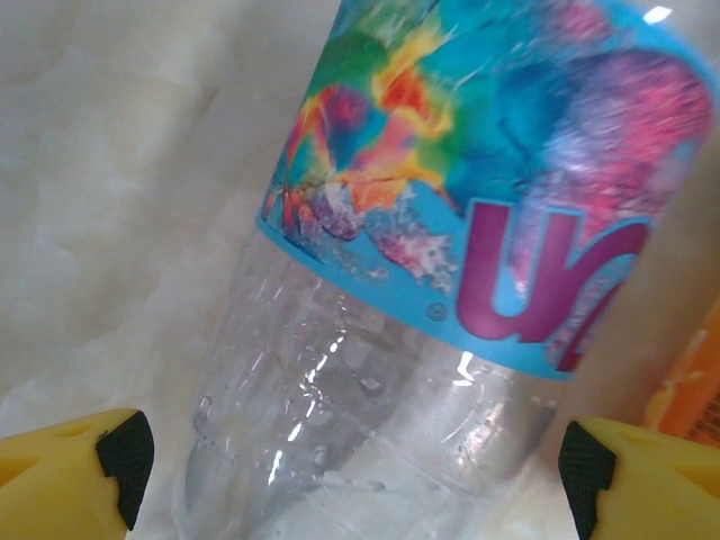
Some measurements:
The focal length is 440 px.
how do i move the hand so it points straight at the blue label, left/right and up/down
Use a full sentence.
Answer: Getting the TCP in line with the blue label takes 1.6 centimeters right and 6.1 centimeters up.
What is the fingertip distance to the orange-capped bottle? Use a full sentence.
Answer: The orange-capped bottle sits 8.1 centimeters from the gripper's fingertips.
